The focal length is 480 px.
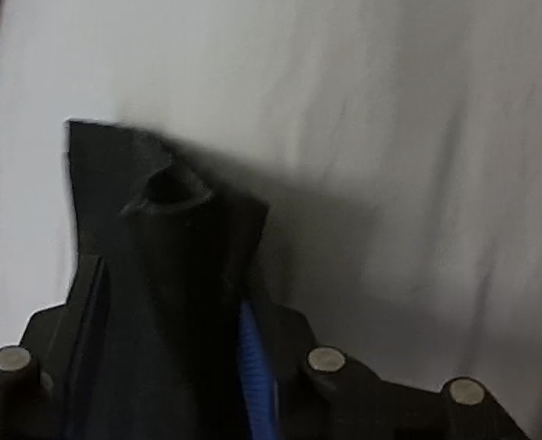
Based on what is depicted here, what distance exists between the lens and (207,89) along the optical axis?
175 millimetres

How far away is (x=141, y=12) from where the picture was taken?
0.23 m

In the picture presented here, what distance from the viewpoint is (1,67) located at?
700mm

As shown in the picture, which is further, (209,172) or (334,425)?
(209,172)

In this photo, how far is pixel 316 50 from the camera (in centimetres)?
13.1

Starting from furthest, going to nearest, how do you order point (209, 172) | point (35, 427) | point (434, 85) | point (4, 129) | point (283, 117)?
point (4, 129) > point (209, 172) > point (283, 117) > point (434, 85) > point (35, 427)

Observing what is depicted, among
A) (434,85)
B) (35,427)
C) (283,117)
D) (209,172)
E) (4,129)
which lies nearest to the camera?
(35,427)

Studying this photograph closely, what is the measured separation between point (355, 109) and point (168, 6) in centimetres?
12.5

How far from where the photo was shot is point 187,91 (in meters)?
0.19

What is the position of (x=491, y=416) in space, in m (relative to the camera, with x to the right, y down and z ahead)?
(0.039, 0.034, 0.072)

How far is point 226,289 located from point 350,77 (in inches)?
2.50

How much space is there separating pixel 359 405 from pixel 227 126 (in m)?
0.12

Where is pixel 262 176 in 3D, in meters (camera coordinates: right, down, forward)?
(-0.003, -0.013, 0.151)

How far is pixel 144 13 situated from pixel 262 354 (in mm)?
196

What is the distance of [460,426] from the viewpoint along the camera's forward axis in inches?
2.78

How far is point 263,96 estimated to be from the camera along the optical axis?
149 millimetres

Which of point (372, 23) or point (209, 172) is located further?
point (209, 172)

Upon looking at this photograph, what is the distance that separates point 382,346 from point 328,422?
1.93 inches

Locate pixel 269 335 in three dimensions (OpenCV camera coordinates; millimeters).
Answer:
(0, 23, 94)

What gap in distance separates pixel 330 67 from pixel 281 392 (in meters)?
0.09

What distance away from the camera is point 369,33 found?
11.5 cm

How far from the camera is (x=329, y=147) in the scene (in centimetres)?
12.9
